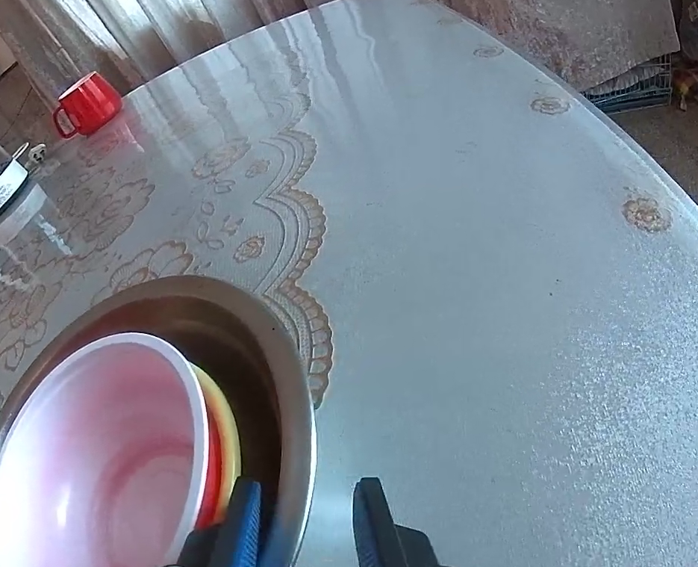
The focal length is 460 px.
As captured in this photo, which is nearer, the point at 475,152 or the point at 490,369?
the point at 490,369

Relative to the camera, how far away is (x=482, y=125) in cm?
27.9

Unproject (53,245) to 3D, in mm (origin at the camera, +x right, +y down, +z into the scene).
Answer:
(-294, -51, 394)

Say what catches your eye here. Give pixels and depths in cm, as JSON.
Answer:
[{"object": "yellow bowl", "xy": [225, 426], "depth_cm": 12.3}]

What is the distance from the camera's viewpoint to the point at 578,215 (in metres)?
0.206

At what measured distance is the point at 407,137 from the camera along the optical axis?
0.959 ft

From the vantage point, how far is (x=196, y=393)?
4.85 inches

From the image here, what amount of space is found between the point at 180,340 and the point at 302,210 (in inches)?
5.04

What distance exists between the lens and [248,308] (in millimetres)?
154

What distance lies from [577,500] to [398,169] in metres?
0.204

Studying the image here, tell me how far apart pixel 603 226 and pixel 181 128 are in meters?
0.420

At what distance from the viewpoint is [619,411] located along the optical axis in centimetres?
14.0

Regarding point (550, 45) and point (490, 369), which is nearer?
point (490, 369)

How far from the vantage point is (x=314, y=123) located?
34.7 cm

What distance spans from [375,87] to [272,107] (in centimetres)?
10.1

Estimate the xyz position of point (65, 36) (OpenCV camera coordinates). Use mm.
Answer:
(-1086, -1075, 1410)

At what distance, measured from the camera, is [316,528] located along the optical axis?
0.146m

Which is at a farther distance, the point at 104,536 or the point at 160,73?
the point at 160,73
